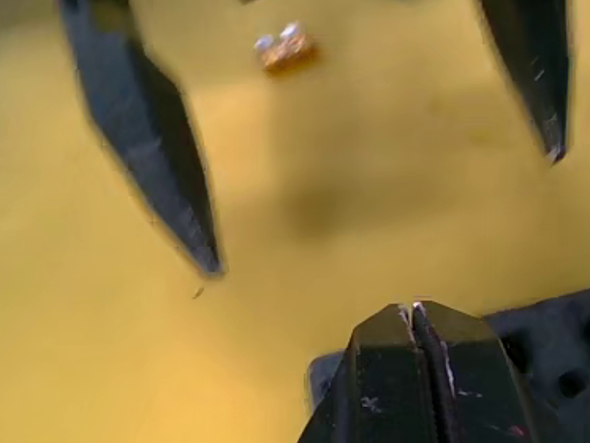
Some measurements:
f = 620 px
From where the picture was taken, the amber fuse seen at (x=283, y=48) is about 208 millimeters away.
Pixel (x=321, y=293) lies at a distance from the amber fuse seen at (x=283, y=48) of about 92 millimeters.
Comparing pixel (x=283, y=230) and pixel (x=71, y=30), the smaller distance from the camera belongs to pixel (x=71, y=30).
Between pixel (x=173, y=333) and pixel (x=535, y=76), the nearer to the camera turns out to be pixel (x=535, y=76).
